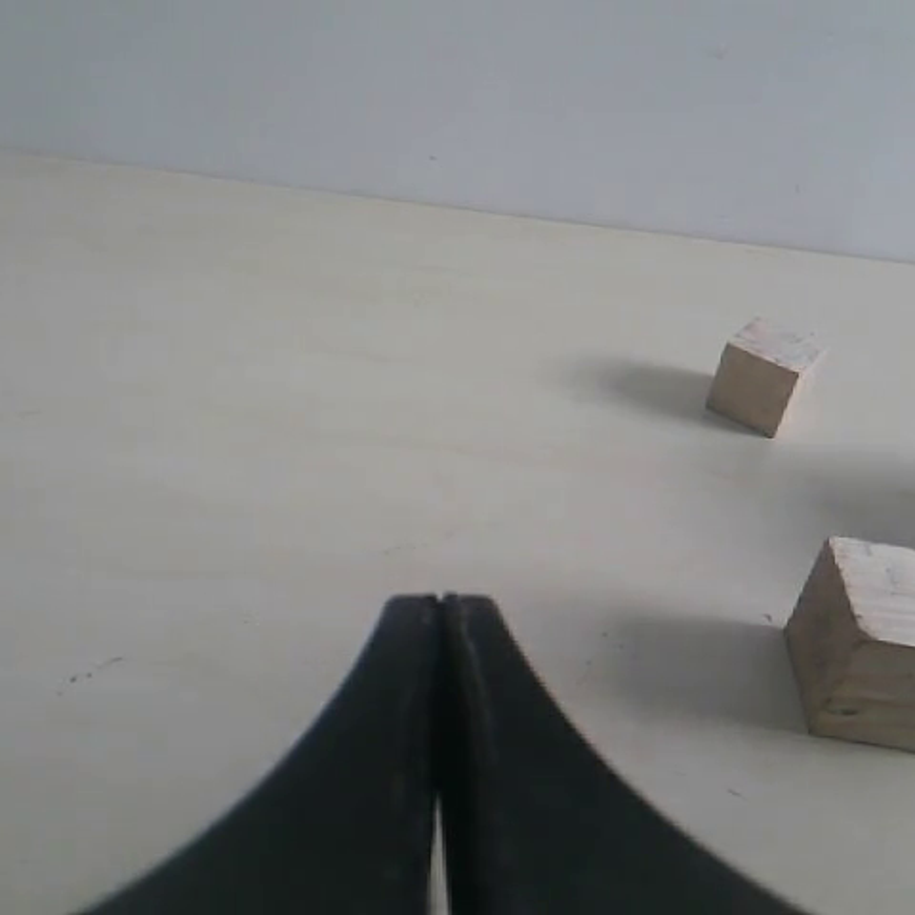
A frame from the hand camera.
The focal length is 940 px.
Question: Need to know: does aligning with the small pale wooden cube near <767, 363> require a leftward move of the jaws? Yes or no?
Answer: No.

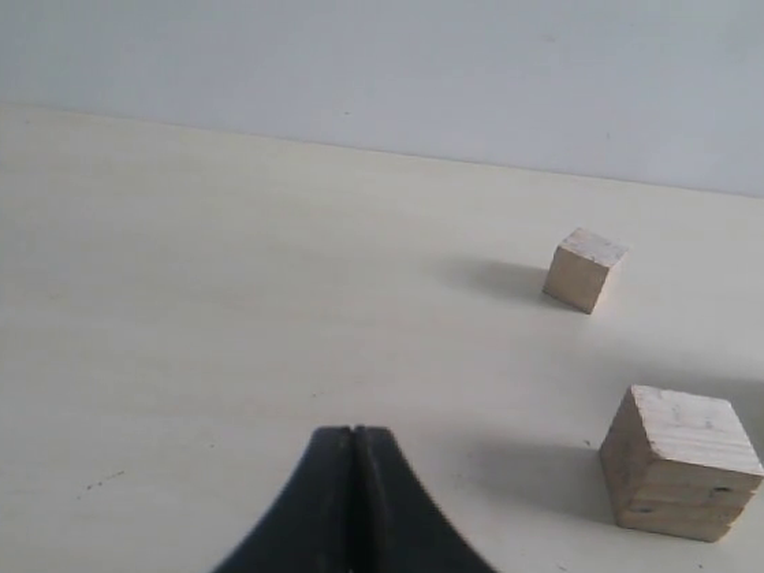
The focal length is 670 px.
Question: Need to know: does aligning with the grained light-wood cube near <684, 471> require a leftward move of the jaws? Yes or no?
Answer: No.

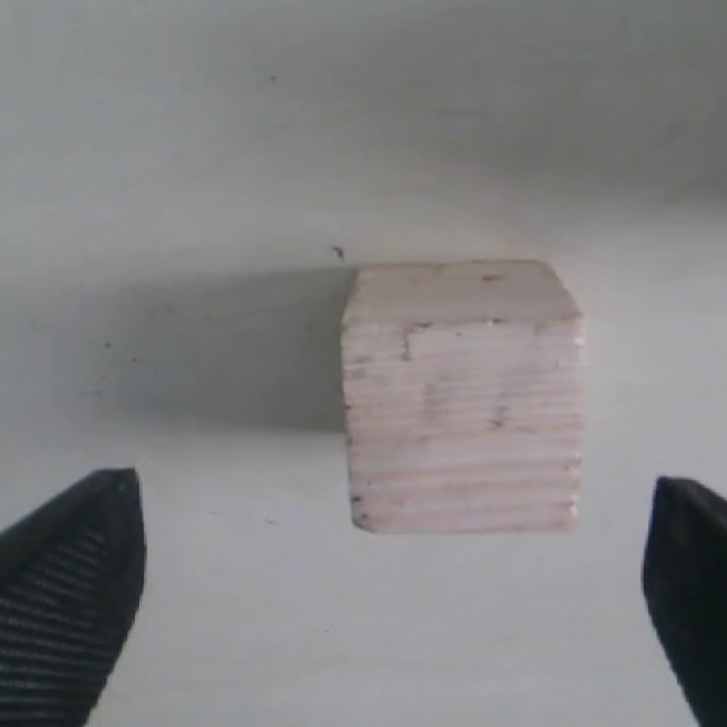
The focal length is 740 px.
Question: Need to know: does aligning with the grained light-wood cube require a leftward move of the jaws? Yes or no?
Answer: No.

